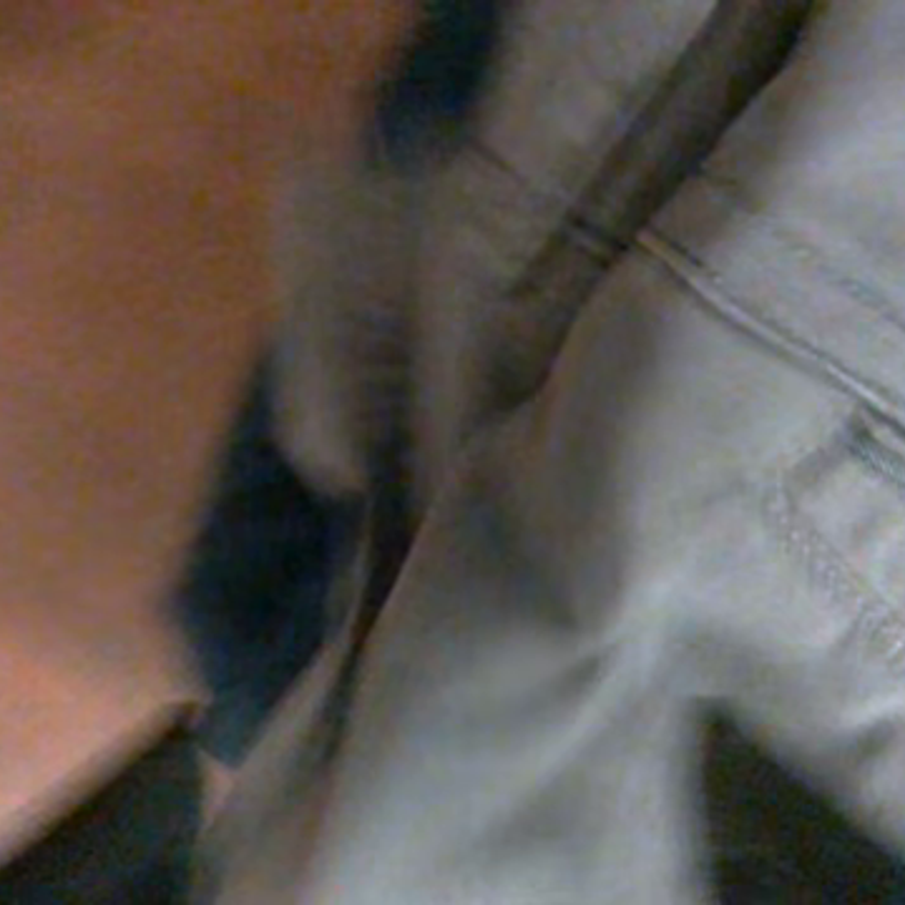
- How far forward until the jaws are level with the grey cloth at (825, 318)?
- 12.1 cm
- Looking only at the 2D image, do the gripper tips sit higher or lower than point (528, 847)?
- higher
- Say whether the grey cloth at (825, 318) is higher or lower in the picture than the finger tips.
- higher
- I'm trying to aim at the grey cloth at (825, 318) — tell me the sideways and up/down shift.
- 8.9 cm right, then 1.5 cm up
